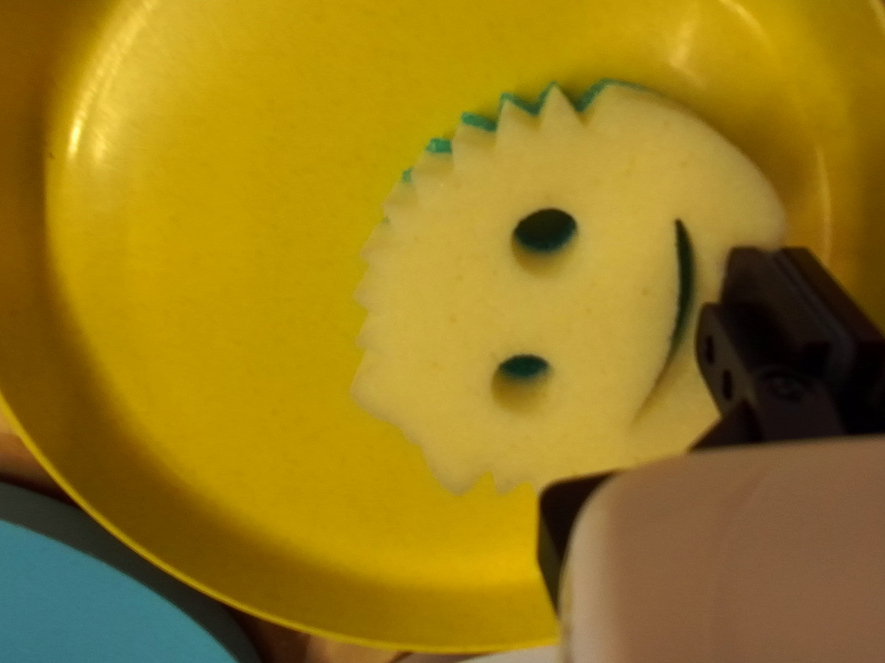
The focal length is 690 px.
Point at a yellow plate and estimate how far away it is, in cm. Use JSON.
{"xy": [195, 106], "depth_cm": 17.3}
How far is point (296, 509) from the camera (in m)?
0.237
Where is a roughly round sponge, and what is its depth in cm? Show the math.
Position in the image: (601, 191)
Edge pixels: (488, 472), (631, 85)
Apparent size = √((631 - 488)² + (472 - 85)²) = 413 px
True size ≈ 9.8 cm
Depth = focal length × true size / apparent size = 690 × 9.8 / 413 = 16.4 cm
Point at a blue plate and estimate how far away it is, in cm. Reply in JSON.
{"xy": [10, 586], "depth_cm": 25.5}
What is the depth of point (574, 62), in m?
0.169
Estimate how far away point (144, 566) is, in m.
0.230
